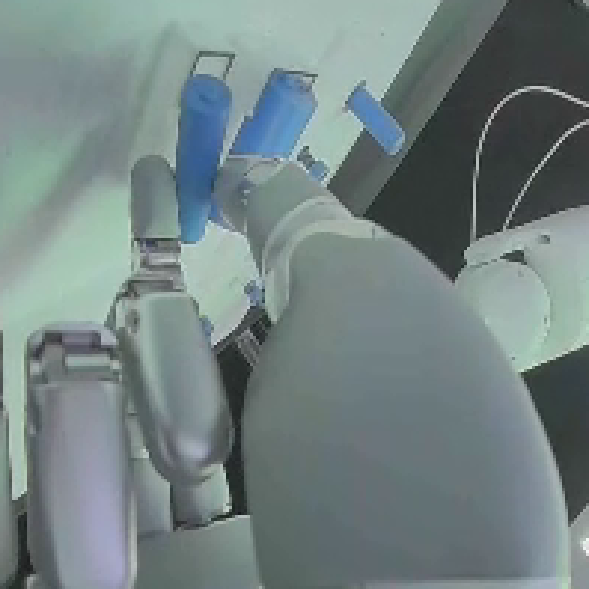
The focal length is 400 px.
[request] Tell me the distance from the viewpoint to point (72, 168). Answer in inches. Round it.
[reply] 4 in.
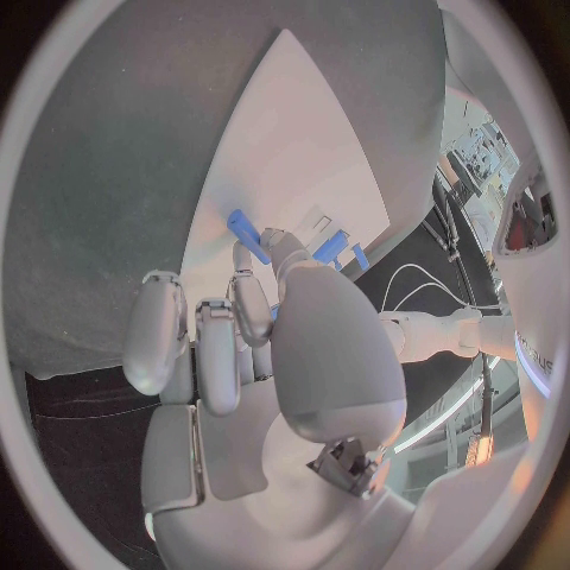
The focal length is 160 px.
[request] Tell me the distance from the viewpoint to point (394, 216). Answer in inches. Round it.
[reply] 12 in.
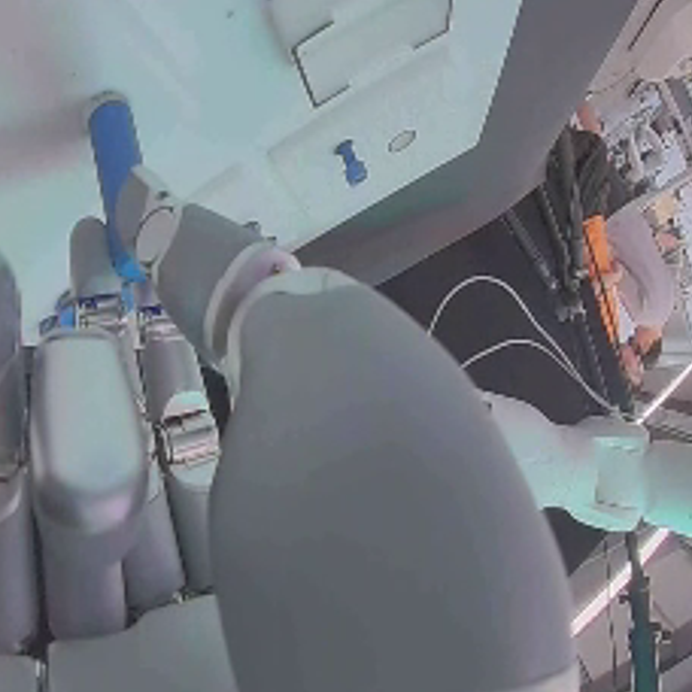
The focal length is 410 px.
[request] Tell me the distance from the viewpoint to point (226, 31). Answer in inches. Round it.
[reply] 5 in.
